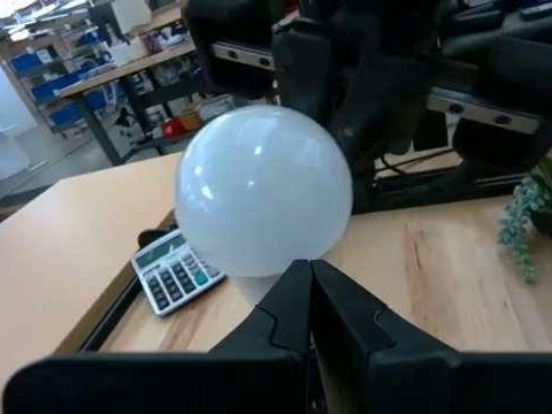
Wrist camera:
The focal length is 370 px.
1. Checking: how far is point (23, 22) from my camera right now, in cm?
Approx. 494.8 cm
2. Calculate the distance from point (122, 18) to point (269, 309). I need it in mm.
Approx. 3147 mm
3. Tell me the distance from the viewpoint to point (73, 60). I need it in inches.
Approx. 202.5 in
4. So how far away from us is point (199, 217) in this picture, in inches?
Approx. 4.8 in
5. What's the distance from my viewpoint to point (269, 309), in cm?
Approx. 7.2 cm
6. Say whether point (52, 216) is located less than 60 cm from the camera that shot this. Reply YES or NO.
NO
